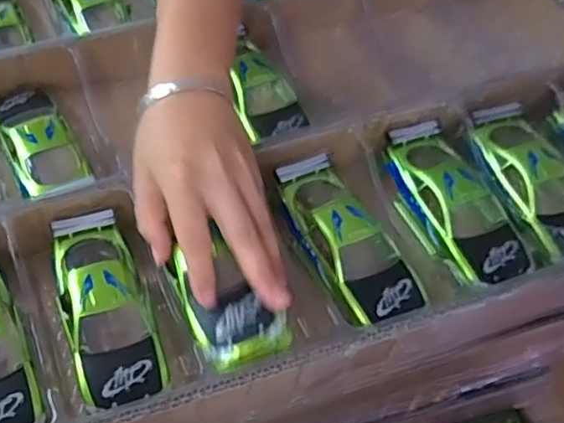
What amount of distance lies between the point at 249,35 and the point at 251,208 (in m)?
0.223

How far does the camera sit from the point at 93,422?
0.983ft

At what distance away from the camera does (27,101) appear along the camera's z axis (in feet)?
1.503

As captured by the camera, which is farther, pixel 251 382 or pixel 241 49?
pixel 241 49

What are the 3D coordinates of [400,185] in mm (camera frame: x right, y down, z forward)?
(79, -16, 463)

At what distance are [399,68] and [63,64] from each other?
0.932 feet

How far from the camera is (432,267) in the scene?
42.7 centimetres

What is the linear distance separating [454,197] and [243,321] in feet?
0.586

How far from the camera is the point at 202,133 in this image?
1.139 ft

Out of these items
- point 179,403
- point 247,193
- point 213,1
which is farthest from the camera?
point 213,1

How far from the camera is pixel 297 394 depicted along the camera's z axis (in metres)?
0.363

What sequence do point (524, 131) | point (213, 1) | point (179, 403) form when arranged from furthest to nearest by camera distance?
point (524, 131) → point (213, 1) → point (179, 403)

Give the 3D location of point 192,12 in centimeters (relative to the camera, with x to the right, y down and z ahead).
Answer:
(-5.7, -12.1, 39.4)

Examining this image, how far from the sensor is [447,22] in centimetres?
59.3

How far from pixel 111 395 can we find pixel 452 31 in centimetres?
43.7

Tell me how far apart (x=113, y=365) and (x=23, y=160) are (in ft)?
0.543

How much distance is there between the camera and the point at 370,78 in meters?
0.573

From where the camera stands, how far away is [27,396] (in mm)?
320

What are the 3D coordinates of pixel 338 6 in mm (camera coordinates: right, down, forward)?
(42, -168, 555)

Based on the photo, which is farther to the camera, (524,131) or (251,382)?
(524,131)

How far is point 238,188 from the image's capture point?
1.158 ft

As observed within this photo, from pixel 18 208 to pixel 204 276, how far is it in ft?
0.426

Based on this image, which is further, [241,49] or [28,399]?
[241,49]
